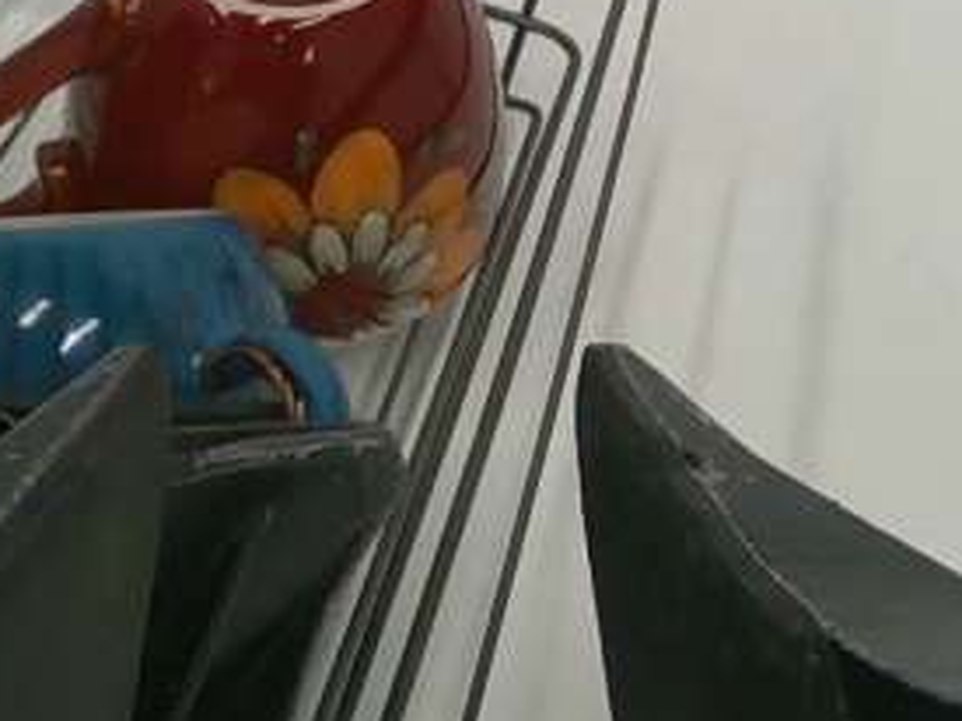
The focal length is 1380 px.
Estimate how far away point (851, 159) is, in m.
0.424
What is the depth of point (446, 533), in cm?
32.8
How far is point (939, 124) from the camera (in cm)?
43.8
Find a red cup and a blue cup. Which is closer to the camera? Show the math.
Red cup: pixel (278, 64), depth: about 28.8 cm
Blue cup: pixel (22, 302), depth: about 22.5 cm
Depths: 22.5 < 28.8
Closer to the camera: blue cup
